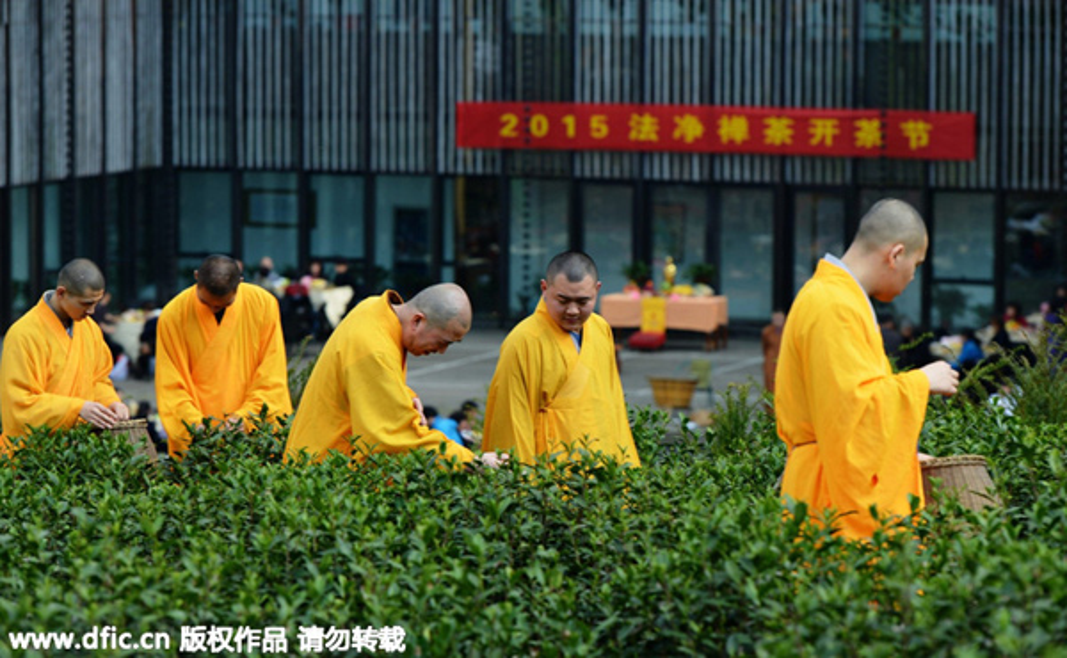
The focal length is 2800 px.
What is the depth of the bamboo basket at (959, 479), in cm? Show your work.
Edge pixels: (922, 484), (994, 484)
Physical size ~ 25.9 cm
Apparent size = 994 - 922 = 72 px
Depth = focal length * physical size / apparent size = 2800 * 25.9 / 72 = 1007.2 cm
